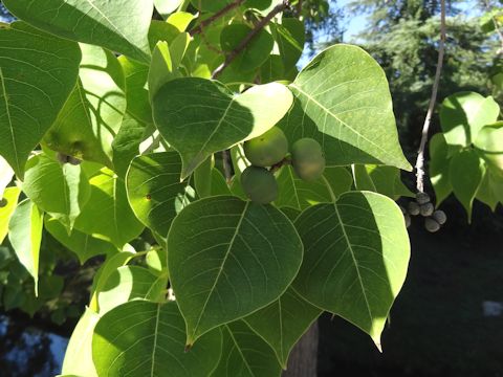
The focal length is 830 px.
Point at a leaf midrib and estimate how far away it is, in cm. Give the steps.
Location: (221, 267)
Opposite edges: (192, 339), (248, 201)
Size in the image = √((248 − 192)² + (339 − 201)²) = 149 px
True size ≈ 4.9 cm
Distance from the camera = focal length × true size ÷ size in the image = 830 × 4.9 ÷ 149 = 27.3 cm
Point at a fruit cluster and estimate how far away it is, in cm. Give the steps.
Location: (277, 157)
Opposite edges: (241, 178), (321, 146)
Size in the image = √((321 − 241)² + (178 − 146)²) = 86 px
True size ≈ 2.8 cm
Distance from the camera = focal length × true size ÷ size in the image = 830 × 2.8 ÷ 86 = 27.0 cm
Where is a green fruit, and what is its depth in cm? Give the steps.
Location: (266, 148)
Opposite edges: (246, 157), (286, 139)
Size in the image = √((286 − 246)² + (157 − 139)²) = 44 px
True size ≈ 1.4 cm
Distance from the camera = focal length × true size ÷ size in the image = 830 × 1.4 ÷ 44 = 26.4 cm
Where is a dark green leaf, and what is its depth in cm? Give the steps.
Location: (354, 259)
Opposite edges: (352, 192), (379, 347)
Size in the image = √((379 − 352)² + (347 − 192)²) = 157 px
True size ≈ 5.3 cm
Distance from the camera = focal length × true size ÷ size in the image = 830 × 5.3 ÷ 157 = 28.0 cm
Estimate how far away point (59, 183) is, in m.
0.354
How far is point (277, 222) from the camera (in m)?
0.274
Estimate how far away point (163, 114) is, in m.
0.254
